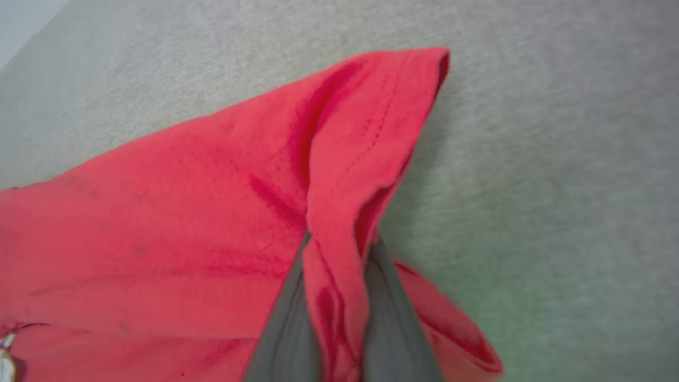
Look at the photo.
Query: For this image, determine the depth of the spot at pixel <251, 47>.
[a] 5.4 inches [b] 3.0 inches [c] 1.7 inches [d] 9.6 inches
Result: a
Query: How far back from the lens is the spot at pixel <623, 260>?
[a] 1.9 inches [b] 3.1 inches
Result: b
Query: Give the depth of the spot at pixel <552, 319> relative to the camera.
[a] 3.3 inches [b] 5.9 inches
Result: a
